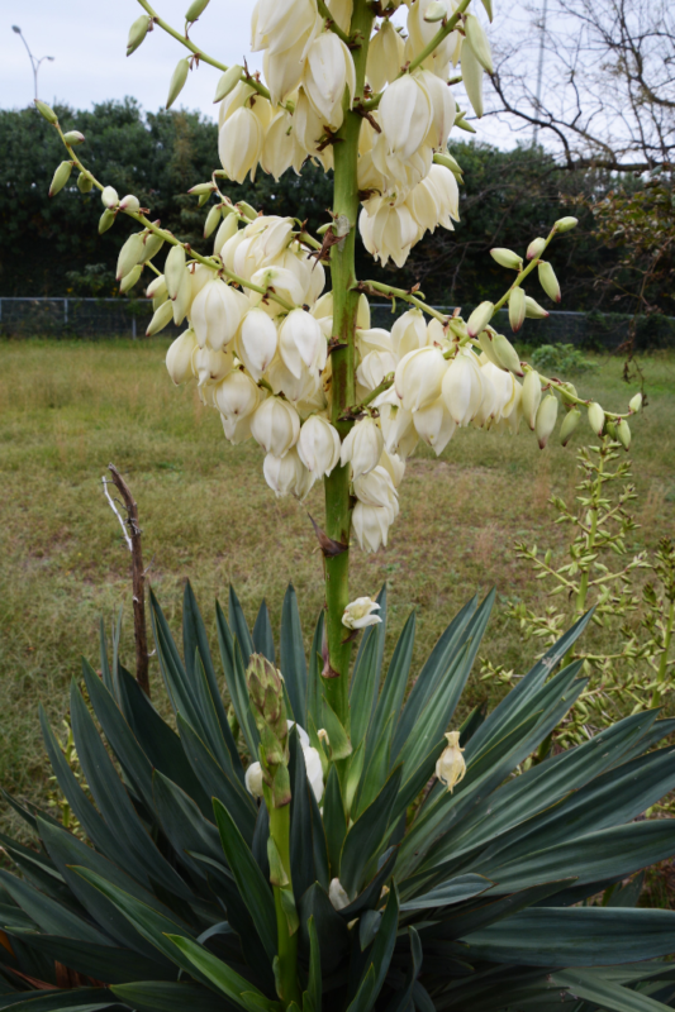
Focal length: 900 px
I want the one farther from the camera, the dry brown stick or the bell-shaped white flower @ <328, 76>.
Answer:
The dry brown stick is more distant.
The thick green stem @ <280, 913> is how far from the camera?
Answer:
About 76.0 centimetres.
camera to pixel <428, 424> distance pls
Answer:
75.4 centimetres from the camera.
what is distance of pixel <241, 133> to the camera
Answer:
It's about 81.1 centimetres away.
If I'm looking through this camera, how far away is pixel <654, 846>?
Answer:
Roughly 85.4 centimetres.
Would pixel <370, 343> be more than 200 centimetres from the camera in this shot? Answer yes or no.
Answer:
No
